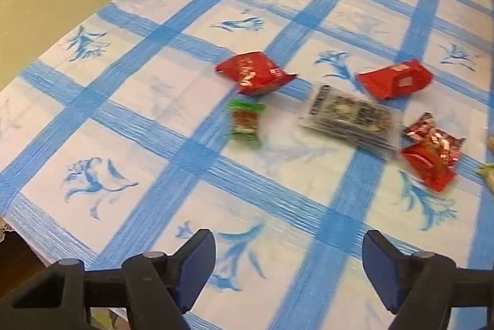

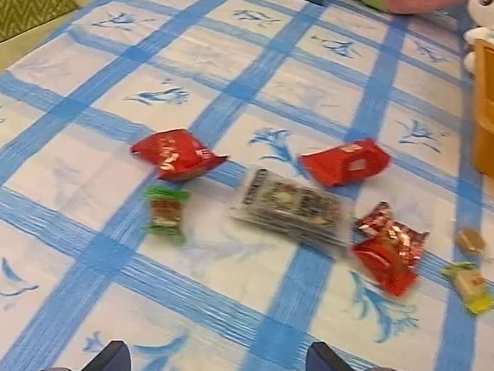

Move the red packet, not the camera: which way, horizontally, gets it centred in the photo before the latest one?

left

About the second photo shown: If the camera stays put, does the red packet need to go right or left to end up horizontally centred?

left

